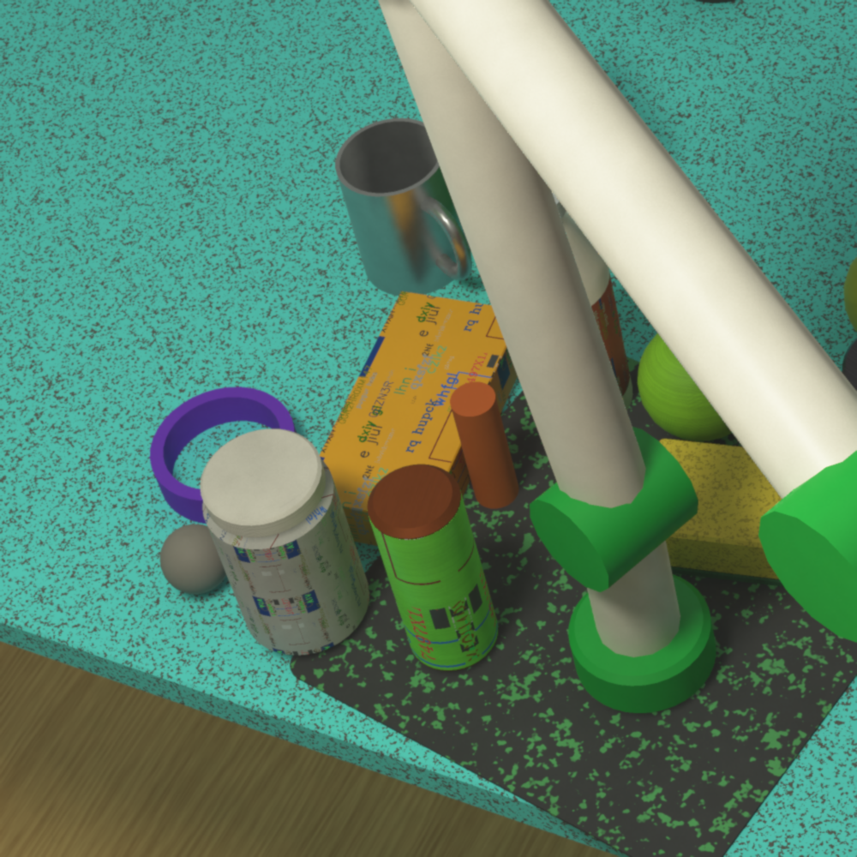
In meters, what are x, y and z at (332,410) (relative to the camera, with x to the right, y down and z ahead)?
(-0.061, -0.011, 1.778)

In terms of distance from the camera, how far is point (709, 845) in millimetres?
1516

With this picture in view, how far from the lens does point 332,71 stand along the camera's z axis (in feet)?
6.54

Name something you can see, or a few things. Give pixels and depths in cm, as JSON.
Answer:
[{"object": "can", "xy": [434, 566], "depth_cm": 154.6}, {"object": "cylinder", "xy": [484, 444], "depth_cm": 165.3}]

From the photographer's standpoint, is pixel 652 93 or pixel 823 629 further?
pixel 652 93

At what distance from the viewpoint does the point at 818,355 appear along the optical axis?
1.07m

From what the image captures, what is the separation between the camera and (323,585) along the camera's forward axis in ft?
5.27

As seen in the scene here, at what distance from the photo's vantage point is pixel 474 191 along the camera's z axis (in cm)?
133.2

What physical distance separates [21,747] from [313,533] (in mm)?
1157

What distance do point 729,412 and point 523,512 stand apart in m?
0.62

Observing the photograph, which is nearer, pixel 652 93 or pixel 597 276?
pixel 597 276

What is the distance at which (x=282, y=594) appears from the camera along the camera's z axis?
1.60 metres

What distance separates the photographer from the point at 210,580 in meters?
1.68

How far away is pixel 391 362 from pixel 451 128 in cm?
45.0

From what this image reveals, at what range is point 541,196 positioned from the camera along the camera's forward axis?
1.35 metres

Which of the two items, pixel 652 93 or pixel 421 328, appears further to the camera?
pixel 652 93

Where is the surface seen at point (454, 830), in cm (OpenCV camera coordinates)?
(2.4, 36.3, 250.6)

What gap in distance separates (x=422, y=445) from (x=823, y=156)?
1.180 feet
